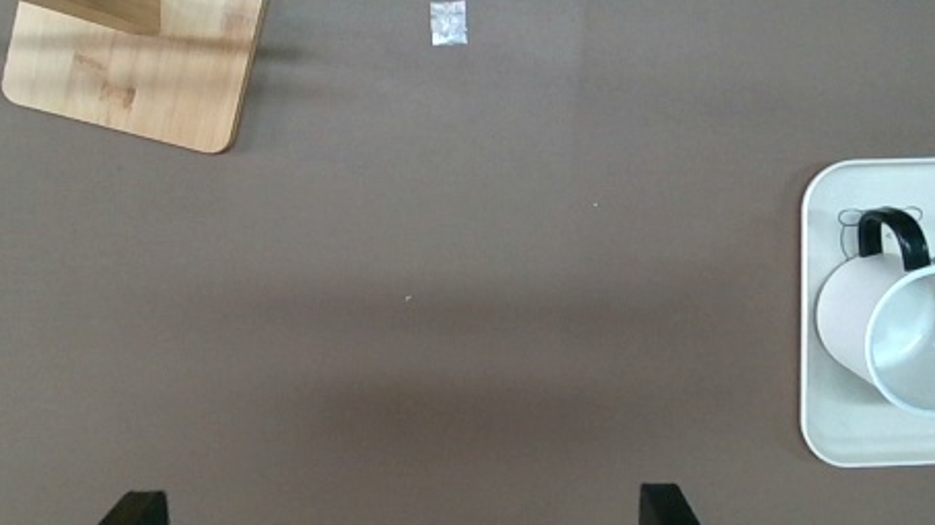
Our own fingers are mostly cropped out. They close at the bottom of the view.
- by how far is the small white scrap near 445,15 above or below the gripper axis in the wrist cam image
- Up 0.157 meters
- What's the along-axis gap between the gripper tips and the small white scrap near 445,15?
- 0.399 meters
